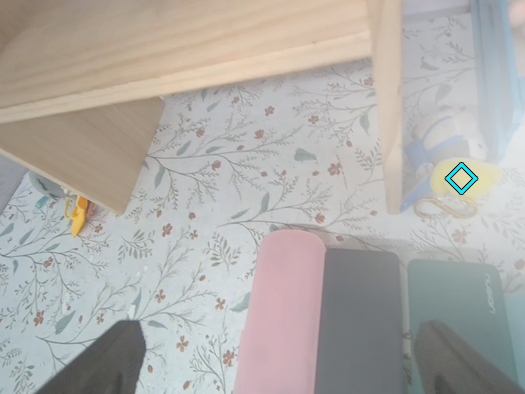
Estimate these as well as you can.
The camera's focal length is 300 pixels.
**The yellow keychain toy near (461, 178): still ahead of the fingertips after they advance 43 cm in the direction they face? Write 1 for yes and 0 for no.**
0

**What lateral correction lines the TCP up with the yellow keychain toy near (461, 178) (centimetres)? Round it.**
16 cm right

